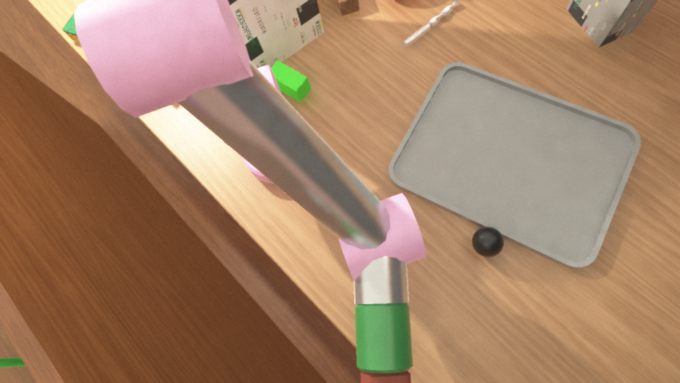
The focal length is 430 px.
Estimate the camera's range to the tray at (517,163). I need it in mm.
Around 613 millimeters.
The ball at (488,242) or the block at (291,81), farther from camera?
The block.
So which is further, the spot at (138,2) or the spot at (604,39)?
The spot at (604,39).
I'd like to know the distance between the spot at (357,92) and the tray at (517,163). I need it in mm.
Around 264 millimeters.
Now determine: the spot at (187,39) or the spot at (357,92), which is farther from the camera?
The spot at (357,92).
